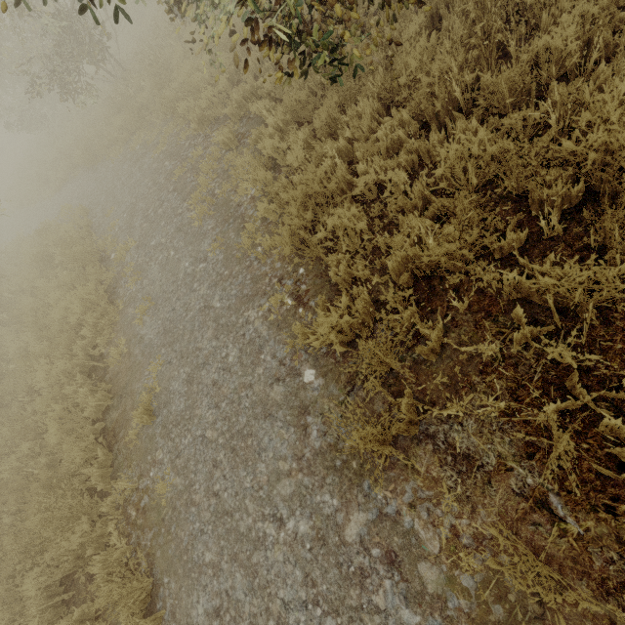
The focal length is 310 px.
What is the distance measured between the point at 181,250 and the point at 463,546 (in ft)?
20.0

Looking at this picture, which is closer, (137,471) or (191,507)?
(191,507)

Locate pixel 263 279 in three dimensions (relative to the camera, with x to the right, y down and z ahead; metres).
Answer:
(-0.71, -0.47, 4.50)

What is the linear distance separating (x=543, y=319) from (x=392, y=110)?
310 centimetres

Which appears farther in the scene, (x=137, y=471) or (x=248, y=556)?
(x=137, y=471)

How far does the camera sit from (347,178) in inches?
158

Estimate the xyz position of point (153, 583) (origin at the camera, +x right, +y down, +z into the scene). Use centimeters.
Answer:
(-177, 302, 349)

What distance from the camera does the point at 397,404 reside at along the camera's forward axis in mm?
2678

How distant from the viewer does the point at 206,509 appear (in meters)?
3.50

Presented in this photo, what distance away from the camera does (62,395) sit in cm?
584

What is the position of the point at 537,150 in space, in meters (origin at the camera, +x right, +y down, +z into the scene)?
(1.91, -1.37, 2.65)

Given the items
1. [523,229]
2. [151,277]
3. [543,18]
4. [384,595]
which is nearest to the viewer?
[384,595]

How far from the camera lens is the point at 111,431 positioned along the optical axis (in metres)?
5.03

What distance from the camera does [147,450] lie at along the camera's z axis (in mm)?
4391

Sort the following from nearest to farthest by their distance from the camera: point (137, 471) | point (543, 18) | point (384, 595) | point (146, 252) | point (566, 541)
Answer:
point (566, 541)
point (384, 595)
point (543, 18)
point (137, 471)
point (146, 252)

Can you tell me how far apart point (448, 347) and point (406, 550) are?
1642 millimetres

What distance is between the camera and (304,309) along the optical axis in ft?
12.7

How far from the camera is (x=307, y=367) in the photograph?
3.52m

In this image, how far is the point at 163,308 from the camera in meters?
5.65

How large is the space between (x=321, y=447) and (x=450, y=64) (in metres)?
4.23

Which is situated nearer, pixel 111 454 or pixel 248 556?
pixel 248 556

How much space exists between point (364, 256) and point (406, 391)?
5.79ft

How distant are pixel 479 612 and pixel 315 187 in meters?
4.00
